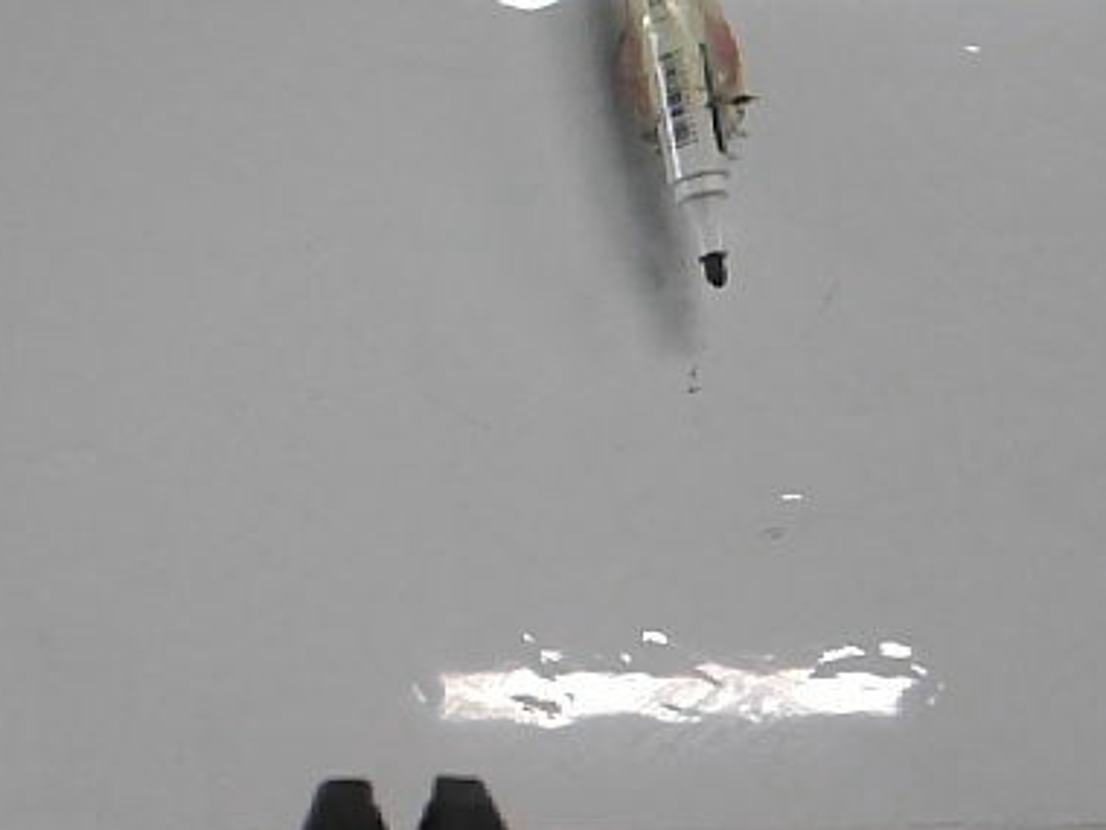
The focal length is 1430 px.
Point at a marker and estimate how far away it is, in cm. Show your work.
Location: (679, 59)
Opposite edges: (620, 82), (735, 42)
Span in pixels = √((735 - 620)² + (82 - 42)²) = 122 px
True span ≈ 2.9 cm
Depth = focal length · true span / span in pixels = 1430 · 2.9 / 122 = 34.0 cm
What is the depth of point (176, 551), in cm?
33.3
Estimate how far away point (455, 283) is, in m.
0.350
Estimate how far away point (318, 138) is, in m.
0.357
